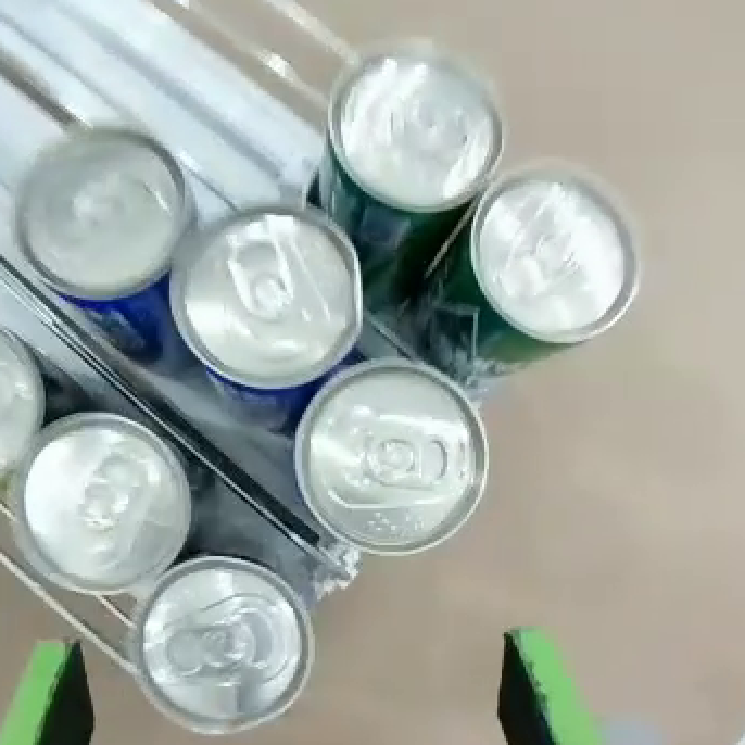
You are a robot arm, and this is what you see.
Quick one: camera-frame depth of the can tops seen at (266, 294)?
Depth: 209 millimetres.
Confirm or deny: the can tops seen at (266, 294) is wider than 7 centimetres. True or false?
false
